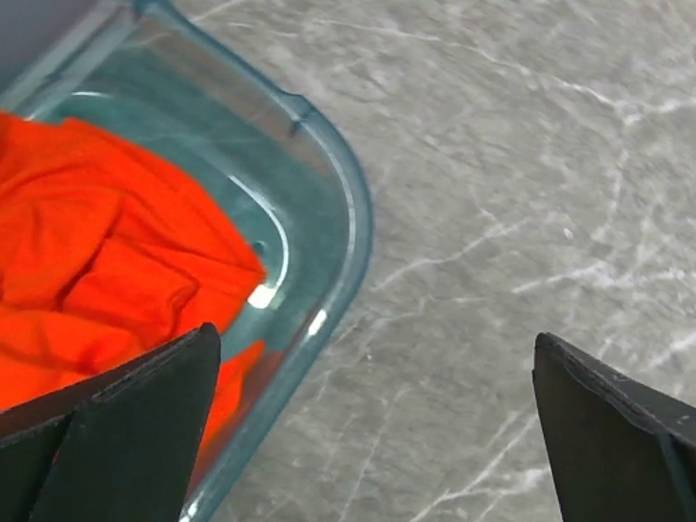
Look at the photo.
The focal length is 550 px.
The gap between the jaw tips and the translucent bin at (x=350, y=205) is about 14.9 cm.
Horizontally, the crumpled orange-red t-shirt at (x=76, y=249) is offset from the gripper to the left.
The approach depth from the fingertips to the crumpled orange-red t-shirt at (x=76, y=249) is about 11.7 cm.
